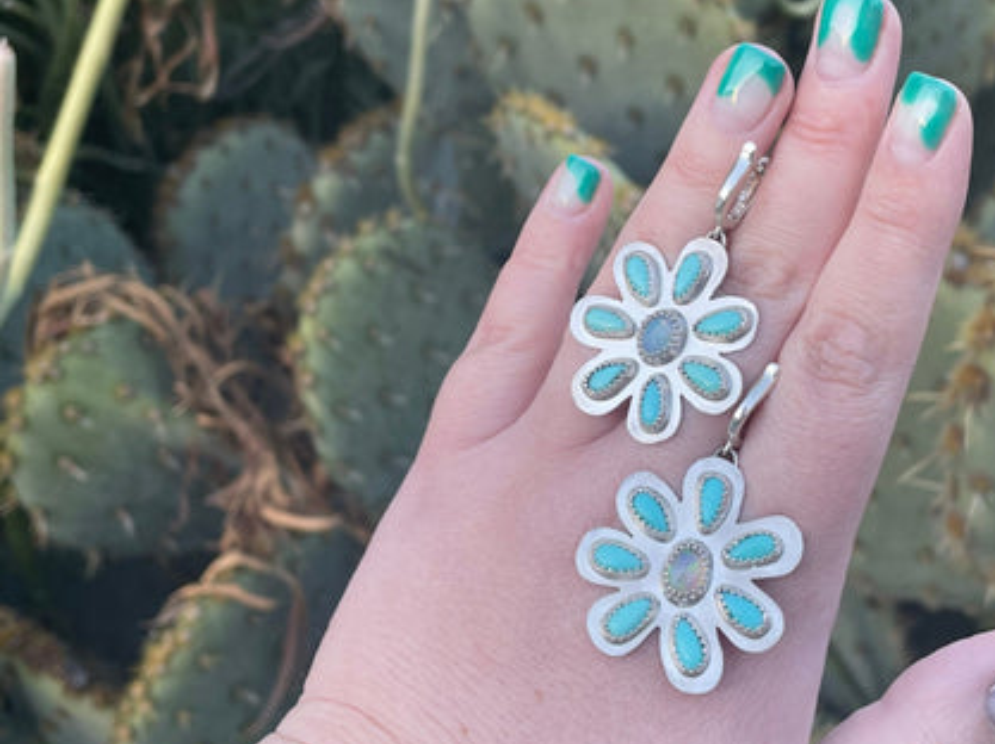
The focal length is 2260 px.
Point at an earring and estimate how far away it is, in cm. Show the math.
Position in the image: (690, 563)
Edges: (666, 676), (769, 366)
Size in pixels = sqrt((769 - 666)^2 + (676 - 366)^2) = 327 px
Real size: about 6.0 cm
Distance = focal length * real size / size in pixels = 2260 * 6.0 / 327 = 41.5 cm
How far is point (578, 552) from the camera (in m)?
0.42
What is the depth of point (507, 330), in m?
0.46
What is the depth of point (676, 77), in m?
0.60
